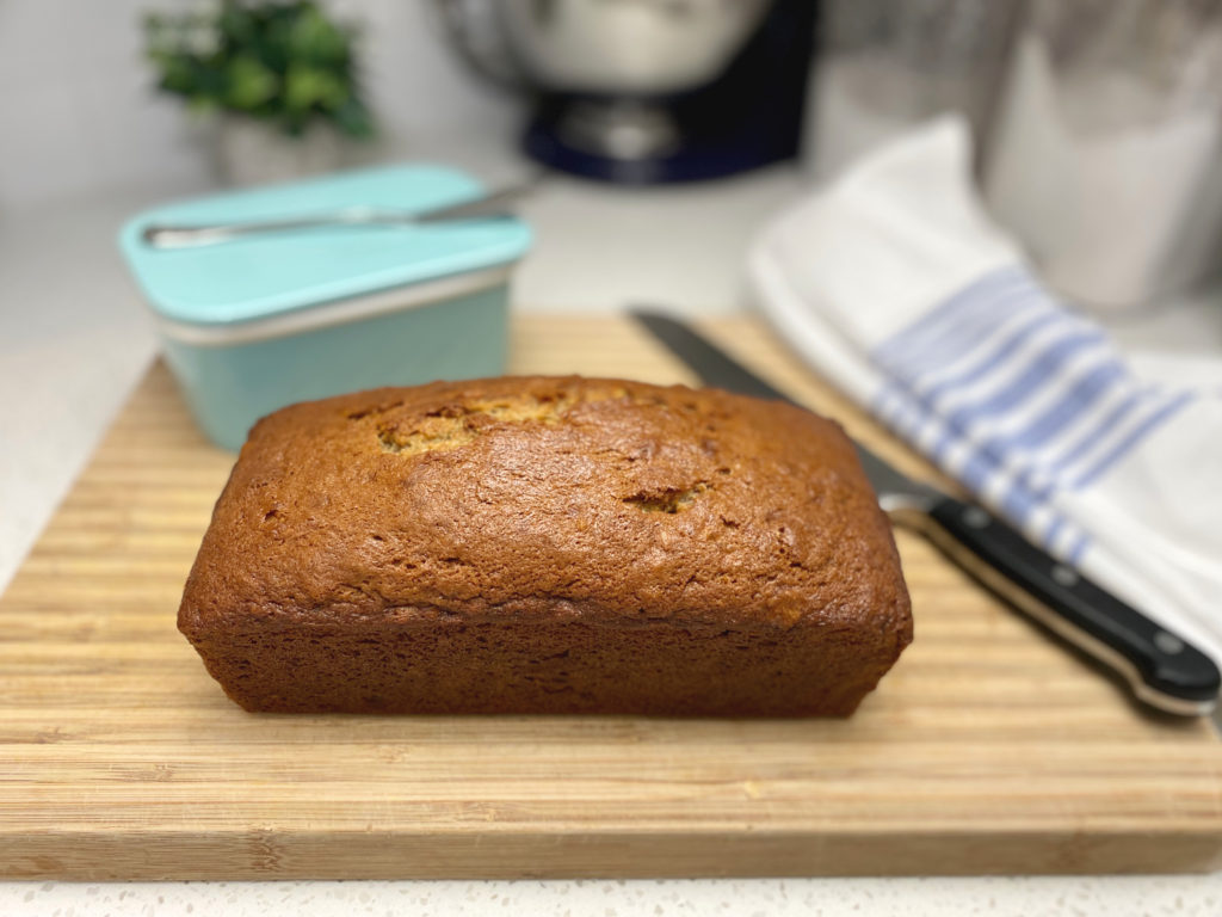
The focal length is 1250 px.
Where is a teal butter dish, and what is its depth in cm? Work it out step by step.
Position in the image: (327, 294)
Edges: (159, 319), (525, 250)
Size in pixels = √((525 - 159)² + (319 - 250)²) = 372 px
Actual size ≈ 15.4 cm
Distance = focal length · actual size / size in pixels = 1250 · 15.4 / 372 = 51.7 cm
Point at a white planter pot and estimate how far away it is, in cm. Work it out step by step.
Position in the image: (275, 152)
Edges: (215, 152), (350, 152)
Size in pixels = 350 - 215 = 135 px
Actual size ≈ 7.5 cm
Distance = focal length · actual size / size in pixels = 1250 · 7.5 / 135 = 69.4 cm
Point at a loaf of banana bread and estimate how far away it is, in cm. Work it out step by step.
Position in the image: (545, 554)
Edges: (203, 554), (894, 560)
Size in pixels = √((894 - 203)² + (560 - 554)²) = 691 px
Actual size ≈ 23.0 cm
Distance = focal length · actual size / size in pixels = 1250 · 23.0 / 691 = 41.6 cm
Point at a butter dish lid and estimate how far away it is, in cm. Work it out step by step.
Position in the image: (316, 250)
Edges: (134, 271), (518, 220)
Size in pixels = √((518 - 134)² + (271 - 220)²) = 387 px
Actual size ≈ 16.1 cm
Distance = focal length · actual size / size in pixels = 1250 · 16.1 / 387 = 52.0 cm
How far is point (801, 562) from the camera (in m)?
0.412
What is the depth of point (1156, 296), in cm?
67.3
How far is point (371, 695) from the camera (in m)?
0.427
